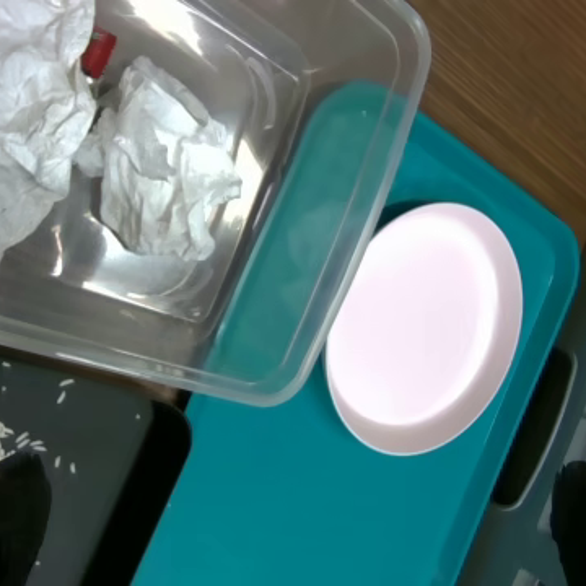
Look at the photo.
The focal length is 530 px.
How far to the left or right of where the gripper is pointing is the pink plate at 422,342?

right 9.3 centimetres

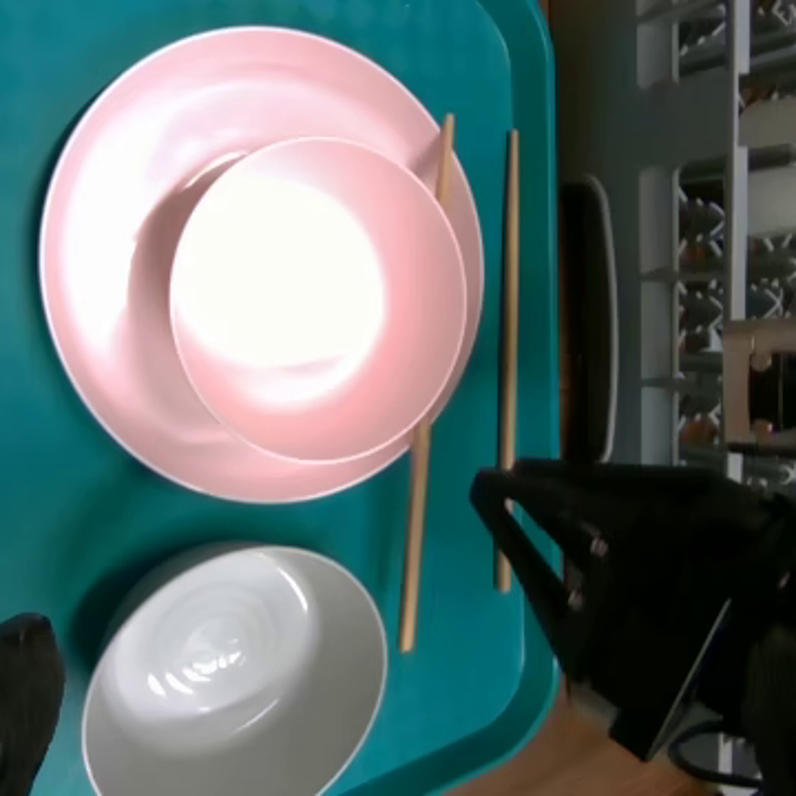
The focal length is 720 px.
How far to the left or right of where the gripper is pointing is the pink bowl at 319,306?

left 3.8 centimetres

